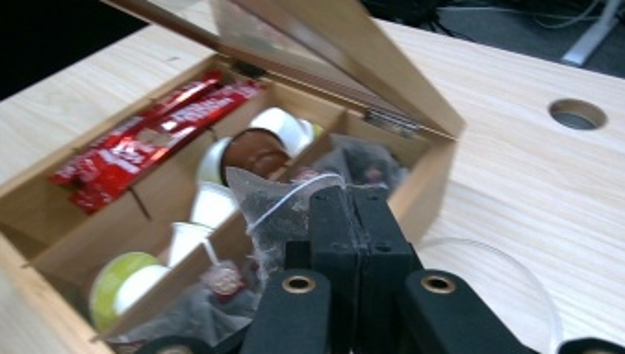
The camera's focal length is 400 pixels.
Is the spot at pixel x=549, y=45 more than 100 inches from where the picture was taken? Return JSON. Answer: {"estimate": false}
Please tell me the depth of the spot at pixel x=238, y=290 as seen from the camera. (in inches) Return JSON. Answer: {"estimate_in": 8.9}
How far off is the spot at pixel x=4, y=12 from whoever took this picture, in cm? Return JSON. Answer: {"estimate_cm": 62.4}
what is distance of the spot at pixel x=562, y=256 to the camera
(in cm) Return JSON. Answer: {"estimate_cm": 28.3}
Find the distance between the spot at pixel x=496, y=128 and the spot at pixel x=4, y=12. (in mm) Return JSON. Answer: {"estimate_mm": 725}
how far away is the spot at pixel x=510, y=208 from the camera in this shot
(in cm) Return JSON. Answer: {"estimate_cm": 31.6}
